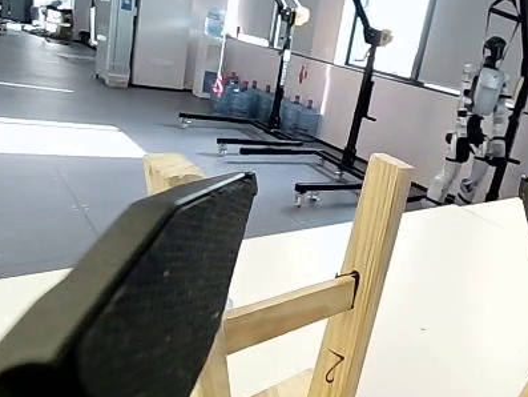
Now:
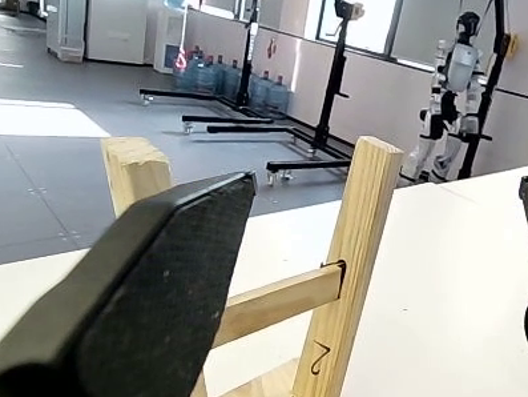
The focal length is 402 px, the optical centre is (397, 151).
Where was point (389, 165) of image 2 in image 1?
[400, 180]
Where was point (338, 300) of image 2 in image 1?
[352, 310]
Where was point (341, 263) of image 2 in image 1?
[354, 273]
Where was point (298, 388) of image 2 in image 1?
[313, 396]
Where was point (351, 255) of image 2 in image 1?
[364, 266]
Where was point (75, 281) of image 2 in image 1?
on the gripper
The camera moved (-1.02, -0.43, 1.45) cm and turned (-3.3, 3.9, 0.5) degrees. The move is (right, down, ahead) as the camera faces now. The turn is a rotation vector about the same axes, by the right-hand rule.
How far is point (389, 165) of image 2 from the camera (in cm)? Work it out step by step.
In image 1: (400, 180)
Lens distortion: small
Corrected for the turn = (400, 180) rotated by (3.3, -3.9, -0.5) degrees = (373, 157)
Disparity in x = 373 − 389 = -16 px
Pixels from centre = 373 − 397 = -24 px
Depth = (focal length × move right − pixels from centre × move ahead) ÷ disparity = (402 × (-1.02) − (-24) × 1.45) ÷ (-16) = (-410.04 − (-34.8)) ÷ (-16) = -375.24 ÷ (-16) = 23.5 cm
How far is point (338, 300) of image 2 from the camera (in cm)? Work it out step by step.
In image 1: (352, 310)
Lens distortion: small
Corrected for the turn = (352, 310) rotated by (3.3, -3.9, -0.5) degrees = (327, 286)
Disparity in y = 286 − 300 = -14 px
Pixels from centre = 286 − 151 = 135 px
Depth = (focal length × move down − pixels from centre × move ahead) ÷ disparity = (402 × (-0.43) − 135 × 1.45) ÷ (-14) = (-172.86 − 195.75) ÷ (-14) = -368.61 ÷ (-14) = 26.3 cm
